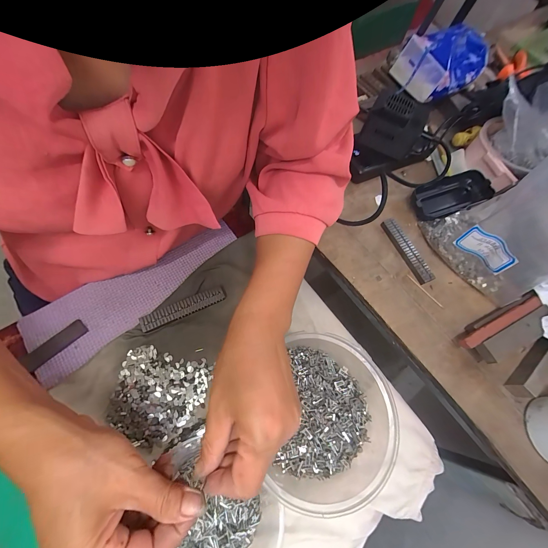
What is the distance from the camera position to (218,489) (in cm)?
17.6

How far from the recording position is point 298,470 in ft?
0.788

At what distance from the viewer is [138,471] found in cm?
17.5

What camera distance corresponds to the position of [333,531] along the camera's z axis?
0.257 m

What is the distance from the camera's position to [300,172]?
0.852 feet

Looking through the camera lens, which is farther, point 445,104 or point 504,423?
point 445,104

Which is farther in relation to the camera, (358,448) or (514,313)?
(514,313)

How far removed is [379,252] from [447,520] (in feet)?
1.236

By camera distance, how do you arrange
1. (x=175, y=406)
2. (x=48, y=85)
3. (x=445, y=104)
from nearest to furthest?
1. (x=48, y=85)
2. (x=175, y=406)
3. (x=445, y=104)

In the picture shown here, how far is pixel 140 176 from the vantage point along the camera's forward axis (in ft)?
0.715

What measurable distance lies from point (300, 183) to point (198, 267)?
0.584 feet

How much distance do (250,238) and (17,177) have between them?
23.7cm

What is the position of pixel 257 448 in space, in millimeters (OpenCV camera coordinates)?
(-10, 104, 159)

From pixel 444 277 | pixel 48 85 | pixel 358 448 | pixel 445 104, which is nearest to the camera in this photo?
pixel 48 85

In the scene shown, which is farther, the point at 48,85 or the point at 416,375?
the point at 416,375

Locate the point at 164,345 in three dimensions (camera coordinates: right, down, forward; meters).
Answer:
(-0.126, 0.082, 0.306)

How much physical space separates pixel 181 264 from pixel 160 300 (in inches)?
2.13

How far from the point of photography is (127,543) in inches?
6.39

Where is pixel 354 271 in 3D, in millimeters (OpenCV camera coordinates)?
(103, -4, 343)

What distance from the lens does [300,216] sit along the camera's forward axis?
24.5 centimetres

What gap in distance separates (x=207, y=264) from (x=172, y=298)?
0.063m

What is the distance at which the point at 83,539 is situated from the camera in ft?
0.487

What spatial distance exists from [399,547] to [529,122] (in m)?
0.604
